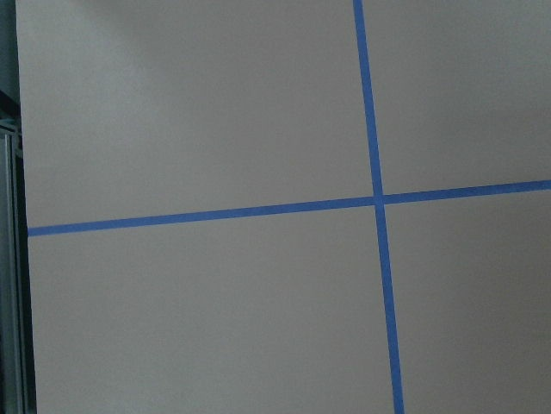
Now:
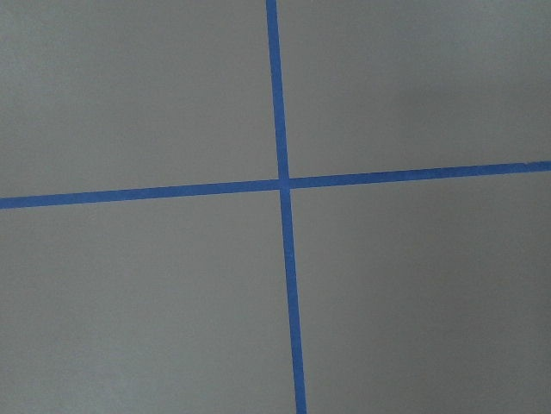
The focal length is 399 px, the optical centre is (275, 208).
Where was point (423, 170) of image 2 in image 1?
[507, 185]
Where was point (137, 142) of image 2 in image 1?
[249, 168]
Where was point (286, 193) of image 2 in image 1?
[380, 208]
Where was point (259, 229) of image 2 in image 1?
[357, 241]
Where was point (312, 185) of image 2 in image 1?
[404, 200]
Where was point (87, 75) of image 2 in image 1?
[208, 113]
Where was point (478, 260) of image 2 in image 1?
out of view
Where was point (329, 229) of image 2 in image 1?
[421, 240]
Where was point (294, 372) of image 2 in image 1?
[393, 372]
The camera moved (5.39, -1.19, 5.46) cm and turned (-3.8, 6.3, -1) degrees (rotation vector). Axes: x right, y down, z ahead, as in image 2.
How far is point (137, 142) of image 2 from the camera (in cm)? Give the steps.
Match in image 1: (249, 168)
Lens distortion: small
With the camera's turn undone = (249, 168) rotated by (3.8, -6.3, 1) degrees = (205, 139)
Shift in x = 205 - 137 = 68 px
Pixels from centre = 205 - 275 = -70 px
Depth = (focal length · move right - pixels from centre · move ahead) / shift = (399 · 5.39 - (-70) · 5.46) / 68 = (2150.61 - (-382.2)) / 68 = 2532.81 / 68 = 37.2 cm
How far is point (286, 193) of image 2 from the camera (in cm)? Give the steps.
Match in image 1: (380, 208)
Lens distortion: small
With the camera's turn undone = (380, 208) rotated by (3.8, -6.3, 1) degrees = (335, 183)
Shift in x = 335 - 286 = 49 px
Pixels from centre = 335 - 275 = 60 px
Depth = (focal length · move right - pixels from centre · move ahead) / shift = (399 · 5.39 - 60 · 5.46) / 49 = (2150.61 - 327.6) / 49 = 1823.01 / 49 = 37.2 cm
